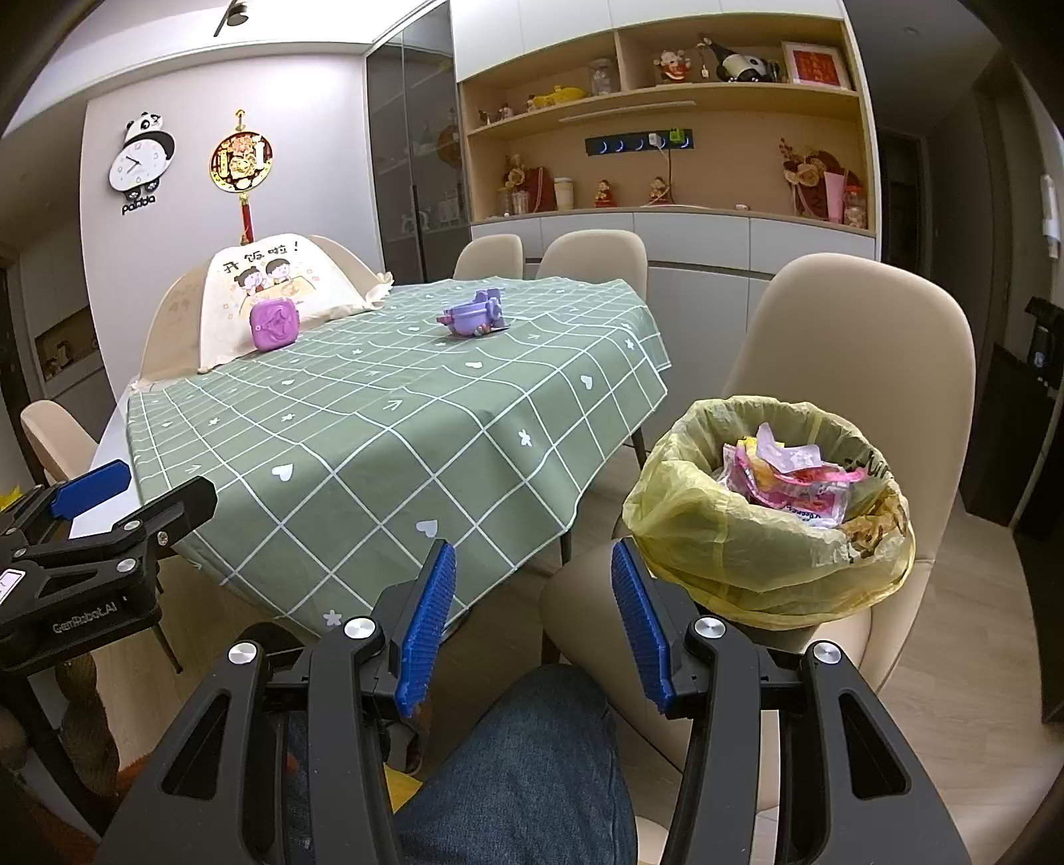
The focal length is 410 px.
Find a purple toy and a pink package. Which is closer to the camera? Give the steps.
Purple toy: at (482, 317), depth ≈ 45.1 cm
Pink package: at (274, 319), depth ≈ 55.7 cm
Compare the depths: 45.1 < 55.7
Answer: purple toy
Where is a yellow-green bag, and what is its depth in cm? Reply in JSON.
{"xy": [751, 563], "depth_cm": 23.5}
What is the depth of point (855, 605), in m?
0.23
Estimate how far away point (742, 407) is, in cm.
38.7
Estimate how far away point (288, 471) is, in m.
0.23
